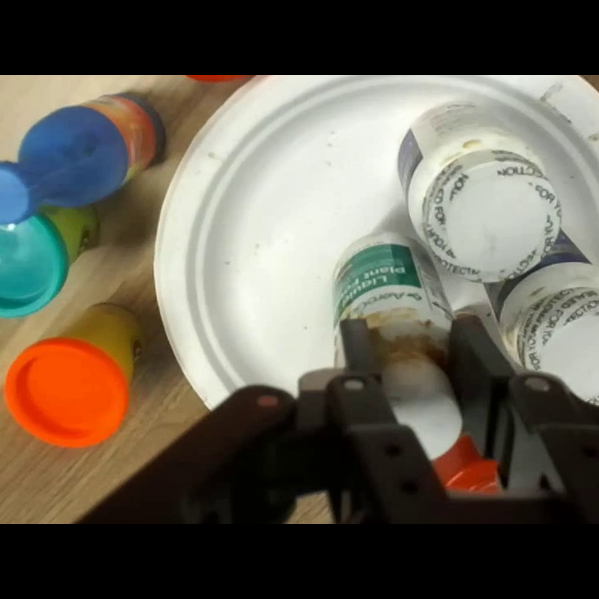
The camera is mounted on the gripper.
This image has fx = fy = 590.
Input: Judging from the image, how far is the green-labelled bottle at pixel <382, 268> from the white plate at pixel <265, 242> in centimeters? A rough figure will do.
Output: 9 centimeters
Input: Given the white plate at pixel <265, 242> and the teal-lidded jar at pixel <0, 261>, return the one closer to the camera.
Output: The teal-lidded jar
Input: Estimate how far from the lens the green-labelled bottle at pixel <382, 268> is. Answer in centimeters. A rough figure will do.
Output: 20 centimeters
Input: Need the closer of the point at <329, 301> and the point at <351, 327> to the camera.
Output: The point at <351, 327>
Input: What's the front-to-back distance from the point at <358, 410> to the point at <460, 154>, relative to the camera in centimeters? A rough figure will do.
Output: 7 centimeters
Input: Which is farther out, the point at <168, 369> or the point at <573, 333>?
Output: The point at <168, 369>
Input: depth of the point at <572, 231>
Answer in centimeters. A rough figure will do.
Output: 25 centimeters
